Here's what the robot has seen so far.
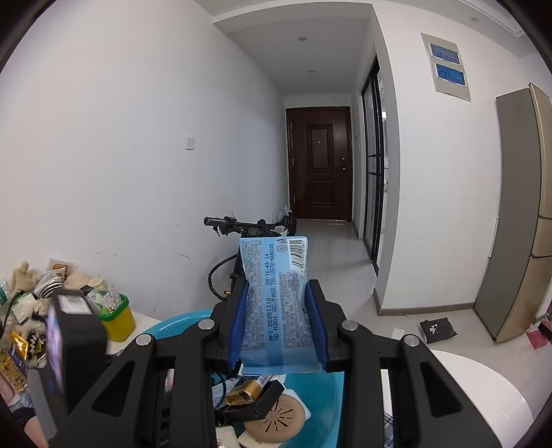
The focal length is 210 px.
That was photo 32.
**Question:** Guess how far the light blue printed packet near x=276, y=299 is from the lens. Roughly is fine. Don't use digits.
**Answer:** four inches

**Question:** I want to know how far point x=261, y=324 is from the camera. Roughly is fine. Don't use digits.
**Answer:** four inches

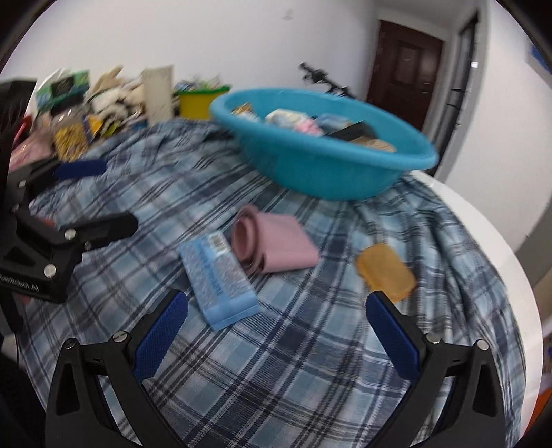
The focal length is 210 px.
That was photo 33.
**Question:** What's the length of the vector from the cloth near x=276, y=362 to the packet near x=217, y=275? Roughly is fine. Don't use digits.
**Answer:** three inches

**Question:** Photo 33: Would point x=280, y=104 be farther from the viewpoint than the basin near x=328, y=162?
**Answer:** yes

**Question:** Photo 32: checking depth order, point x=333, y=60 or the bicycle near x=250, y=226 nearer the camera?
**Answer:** the bicycle near x=250, y=226

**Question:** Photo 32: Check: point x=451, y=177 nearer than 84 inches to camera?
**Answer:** yes

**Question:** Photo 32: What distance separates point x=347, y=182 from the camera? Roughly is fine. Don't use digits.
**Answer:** one hundred forty-four inches

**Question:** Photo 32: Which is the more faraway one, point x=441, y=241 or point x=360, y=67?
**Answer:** point x=360, y=67

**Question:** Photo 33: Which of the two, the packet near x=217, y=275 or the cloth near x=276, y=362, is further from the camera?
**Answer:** the packet

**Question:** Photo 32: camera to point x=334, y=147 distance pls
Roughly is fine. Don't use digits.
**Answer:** one hundred thirty-nine inches

